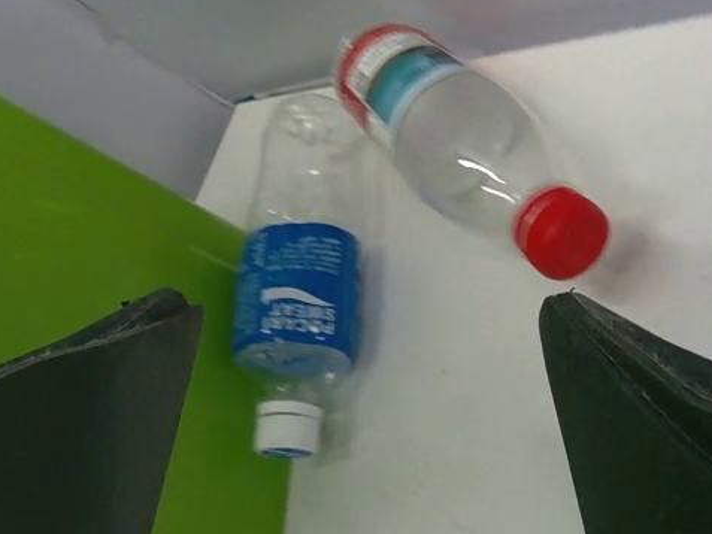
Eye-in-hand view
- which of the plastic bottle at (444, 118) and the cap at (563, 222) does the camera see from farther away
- the plastic bottle
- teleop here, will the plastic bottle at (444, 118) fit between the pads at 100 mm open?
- yep
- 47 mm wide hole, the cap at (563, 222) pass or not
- yep
